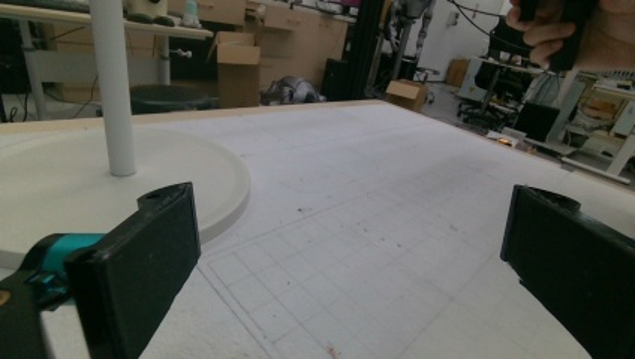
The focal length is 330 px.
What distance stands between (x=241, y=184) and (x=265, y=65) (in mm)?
2637

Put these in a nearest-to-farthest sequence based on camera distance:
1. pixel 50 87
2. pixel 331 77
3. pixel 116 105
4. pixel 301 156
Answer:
1. pixel 116 105
2. pixel 301 156
3. pixel 50 87
4. pixel 331 77

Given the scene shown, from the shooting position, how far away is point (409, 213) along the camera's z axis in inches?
12.57

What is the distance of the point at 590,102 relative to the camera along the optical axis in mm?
3064

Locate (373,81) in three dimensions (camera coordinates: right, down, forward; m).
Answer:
(0.645, -1.088, 3.630)

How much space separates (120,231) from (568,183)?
60.6cm

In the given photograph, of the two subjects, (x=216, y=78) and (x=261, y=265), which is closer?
(x=261, y=265)

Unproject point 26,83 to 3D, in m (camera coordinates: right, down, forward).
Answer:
(-1.494, -0.493, 1.659)

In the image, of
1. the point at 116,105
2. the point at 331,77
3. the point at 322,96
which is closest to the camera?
the point at 116,105

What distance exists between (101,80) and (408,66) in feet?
12.480

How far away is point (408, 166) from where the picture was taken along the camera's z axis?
0.434 m

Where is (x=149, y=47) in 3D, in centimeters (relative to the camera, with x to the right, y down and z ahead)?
(-95.9, -75.5, 184.8)

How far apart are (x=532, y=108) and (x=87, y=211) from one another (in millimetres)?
3521

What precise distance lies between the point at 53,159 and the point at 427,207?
1.135ft

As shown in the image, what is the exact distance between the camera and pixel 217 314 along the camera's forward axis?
17.6cm

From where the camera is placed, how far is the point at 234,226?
0.821 feet

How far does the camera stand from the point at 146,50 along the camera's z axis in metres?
1.850

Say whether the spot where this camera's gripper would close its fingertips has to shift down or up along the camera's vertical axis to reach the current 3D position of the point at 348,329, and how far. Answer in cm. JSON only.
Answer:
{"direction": "down", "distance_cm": 7.9}

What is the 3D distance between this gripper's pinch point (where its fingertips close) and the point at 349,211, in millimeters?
193

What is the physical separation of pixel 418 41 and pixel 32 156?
3918 millimetres

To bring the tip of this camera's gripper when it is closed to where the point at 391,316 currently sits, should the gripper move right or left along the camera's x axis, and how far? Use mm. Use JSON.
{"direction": "right", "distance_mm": 36}

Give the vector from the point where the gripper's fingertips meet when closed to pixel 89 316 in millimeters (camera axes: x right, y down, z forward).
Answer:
(-49, 17, -58)

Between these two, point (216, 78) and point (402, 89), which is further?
point (402, 89)

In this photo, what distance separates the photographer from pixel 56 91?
1.720 m

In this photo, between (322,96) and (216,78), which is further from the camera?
(322,96)

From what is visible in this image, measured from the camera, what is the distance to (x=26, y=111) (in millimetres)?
1659

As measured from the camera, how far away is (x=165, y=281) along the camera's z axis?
0.073m
